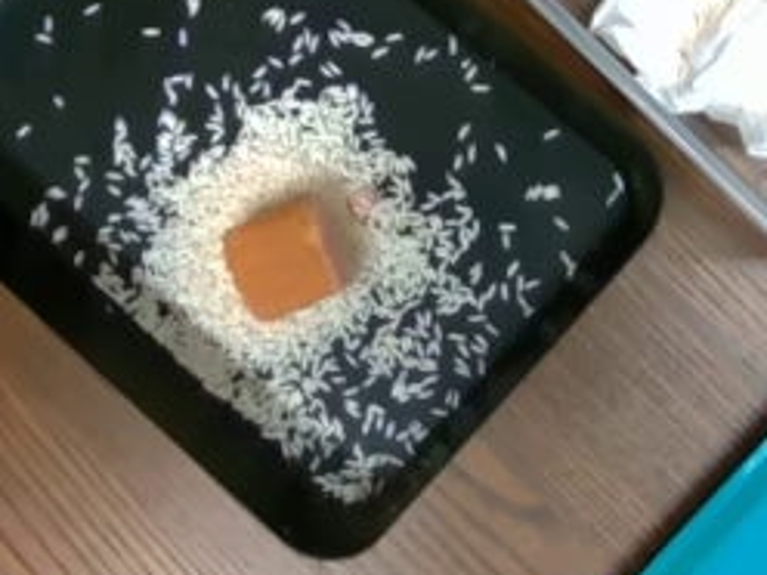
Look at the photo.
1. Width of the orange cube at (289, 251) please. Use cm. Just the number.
4.9
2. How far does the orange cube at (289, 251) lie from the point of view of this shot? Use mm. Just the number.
364
